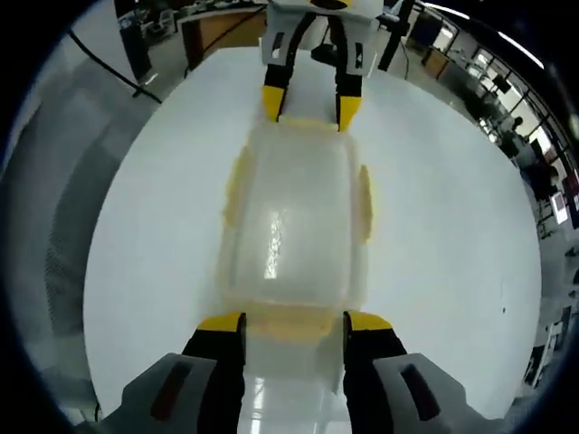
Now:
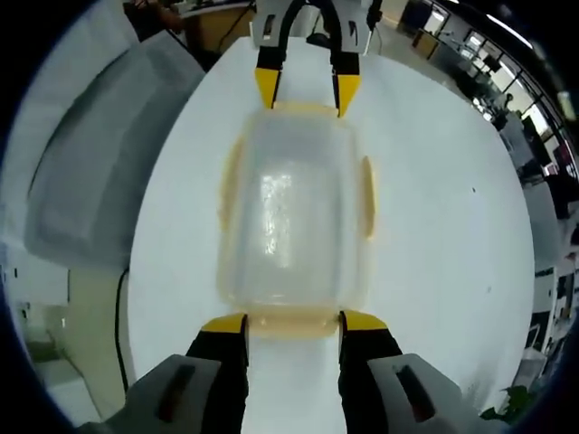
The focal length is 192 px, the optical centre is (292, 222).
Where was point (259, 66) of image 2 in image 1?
moved
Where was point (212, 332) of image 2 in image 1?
on the gripper
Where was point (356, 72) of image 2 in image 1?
moved
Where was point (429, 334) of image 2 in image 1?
out of view
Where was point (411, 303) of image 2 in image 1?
out of view
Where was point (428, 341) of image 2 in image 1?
out of view
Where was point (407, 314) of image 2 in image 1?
out of view
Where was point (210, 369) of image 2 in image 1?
on the gripper
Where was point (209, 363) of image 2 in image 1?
on the gripper
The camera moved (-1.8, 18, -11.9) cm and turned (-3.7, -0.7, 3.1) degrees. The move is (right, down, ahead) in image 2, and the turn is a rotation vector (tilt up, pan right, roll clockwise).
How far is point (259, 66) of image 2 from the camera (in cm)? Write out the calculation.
Same point in image 1: it moved, so can't triangulate
Estimated depth ≈ 12.5 cm
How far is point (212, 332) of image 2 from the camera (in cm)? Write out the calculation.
Same point in image 1: it moves with the camera, so can't triangulate
Estimated depth ≈ 7.7 cm
